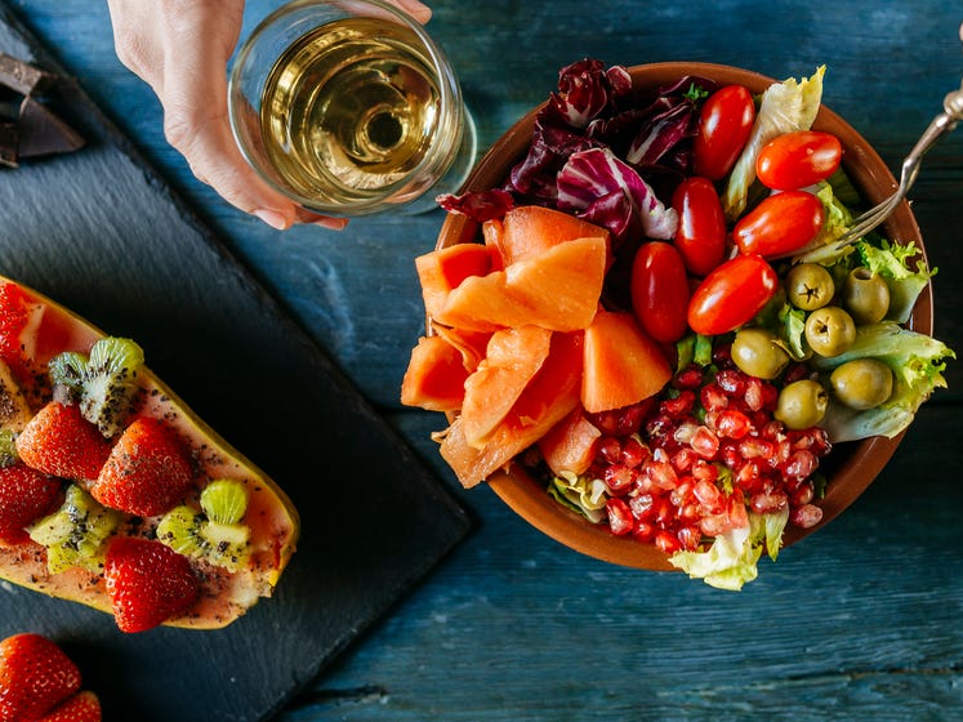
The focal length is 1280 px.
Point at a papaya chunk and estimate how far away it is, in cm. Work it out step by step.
Position in the image: (521, 414)
Endpoints: (458, 478), (583, 353)
Span in the image = √((583 − 458)² + (478 − 353)²) = 177 px
True span ≈ 7.6 cm
Distance = focal length × true span / span in the image = 1280 × 7.6 / 177 = 55.0 cm
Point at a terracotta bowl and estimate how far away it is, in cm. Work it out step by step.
Position in the image: (836, 466)
Endpoints: (627, 564), (770, 80)
Span in the image = √((770 − 627)² + (564 − 80)²) = 505 px
True span ≈ 22.2 cm
Distance = focal length × true span / span in the image = 1280 × 22.2 / 505 = 56.3 cm
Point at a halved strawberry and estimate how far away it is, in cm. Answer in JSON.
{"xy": [8, 503], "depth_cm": 62.4}
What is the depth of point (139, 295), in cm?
67.3
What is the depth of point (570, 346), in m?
0.549
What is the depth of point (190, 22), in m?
0.541
